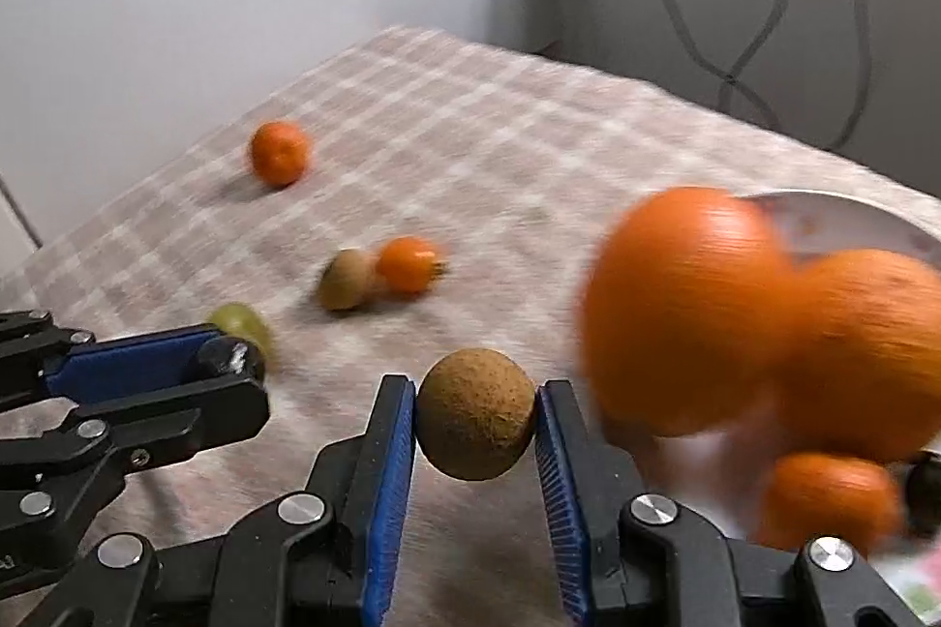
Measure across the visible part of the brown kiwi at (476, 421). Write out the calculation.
Real span ≈ 2.8 cm
Opposite edges: (476, 348), (476, 481)
Span in pixels = 481 - 348 = 133 px
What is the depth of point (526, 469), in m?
0.192
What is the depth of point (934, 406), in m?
0.124
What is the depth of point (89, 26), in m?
0.331
